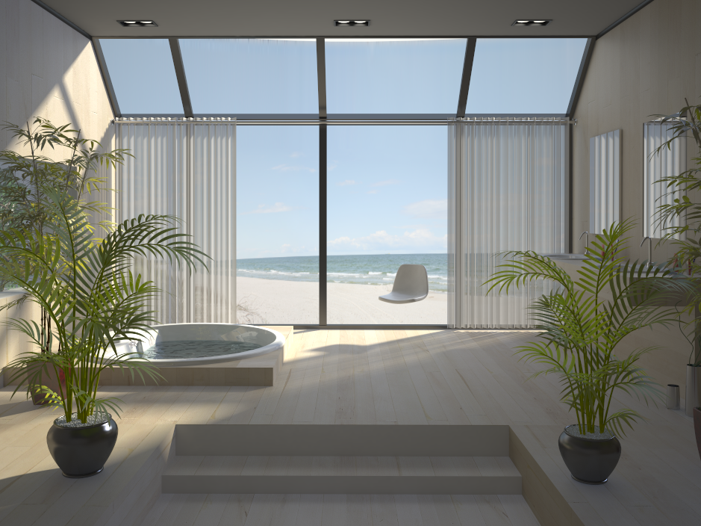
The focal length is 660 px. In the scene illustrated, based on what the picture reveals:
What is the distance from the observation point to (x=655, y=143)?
15.7 feet

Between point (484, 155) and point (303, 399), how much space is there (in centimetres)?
338

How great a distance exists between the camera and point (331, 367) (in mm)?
5031

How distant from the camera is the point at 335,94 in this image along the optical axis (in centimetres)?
1662

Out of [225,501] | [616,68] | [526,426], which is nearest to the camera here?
[225,501]

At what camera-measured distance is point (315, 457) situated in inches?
145

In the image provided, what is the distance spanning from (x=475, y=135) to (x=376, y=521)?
166 inches

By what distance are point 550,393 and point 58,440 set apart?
2939 mm

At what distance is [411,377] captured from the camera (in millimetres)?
4749

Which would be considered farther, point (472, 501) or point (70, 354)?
point (472, 501)

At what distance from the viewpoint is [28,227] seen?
393 cm

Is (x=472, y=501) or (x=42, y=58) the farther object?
(x=42, y=58)

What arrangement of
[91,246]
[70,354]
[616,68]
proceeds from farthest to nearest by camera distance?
[616,68] → [91,246] → [70,354]

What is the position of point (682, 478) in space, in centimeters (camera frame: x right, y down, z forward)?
(146, 94, 299)

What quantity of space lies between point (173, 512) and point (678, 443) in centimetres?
253

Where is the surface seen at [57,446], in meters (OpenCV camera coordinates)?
(-1.26, 0.79, 2.89)

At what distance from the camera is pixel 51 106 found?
508cm

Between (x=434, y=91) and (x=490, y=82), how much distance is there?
1.38 m

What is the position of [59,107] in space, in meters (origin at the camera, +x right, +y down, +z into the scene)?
(-2.34, -1.24, 5.22)

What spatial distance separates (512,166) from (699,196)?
94.0 inches

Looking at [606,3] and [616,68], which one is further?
[616,68]

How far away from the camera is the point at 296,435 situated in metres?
3.70

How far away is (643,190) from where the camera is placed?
5.01m
